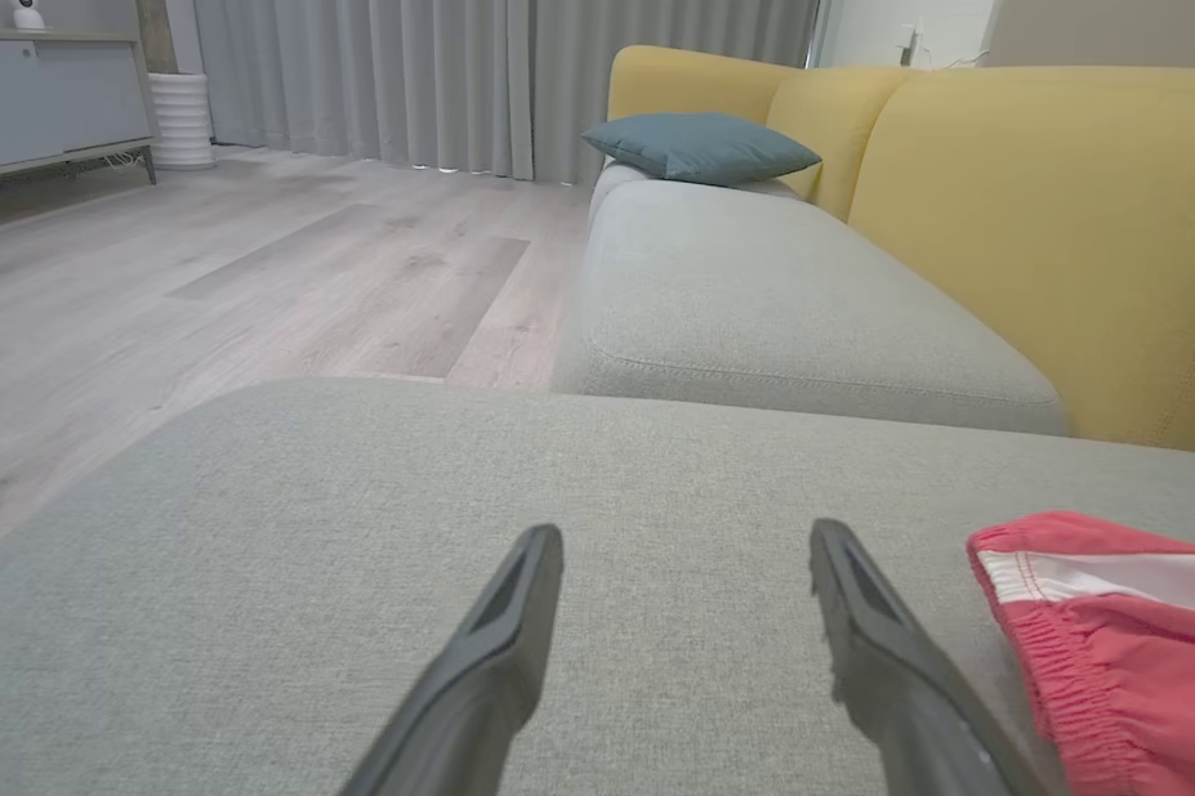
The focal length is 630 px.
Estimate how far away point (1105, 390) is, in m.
0.69
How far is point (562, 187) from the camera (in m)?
3.31
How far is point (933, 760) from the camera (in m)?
0.07
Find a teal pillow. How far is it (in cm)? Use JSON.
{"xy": [713, 148], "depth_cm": 155.7}
